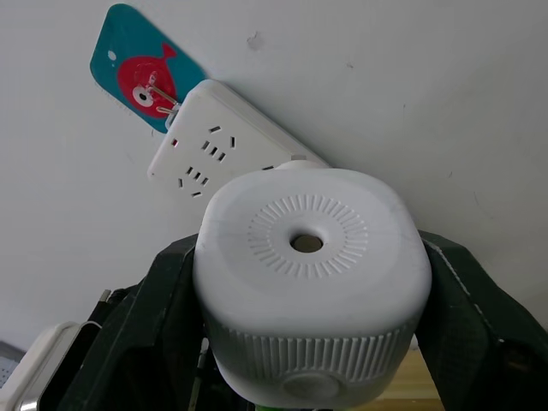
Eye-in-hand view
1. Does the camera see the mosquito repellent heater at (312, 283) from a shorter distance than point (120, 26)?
Yes
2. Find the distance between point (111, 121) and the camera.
26.6cm
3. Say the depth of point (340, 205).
9.1cm
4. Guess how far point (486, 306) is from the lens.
6.0cm
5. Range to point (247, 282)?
7.1cm
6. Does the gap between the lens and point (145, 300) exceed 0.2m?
No
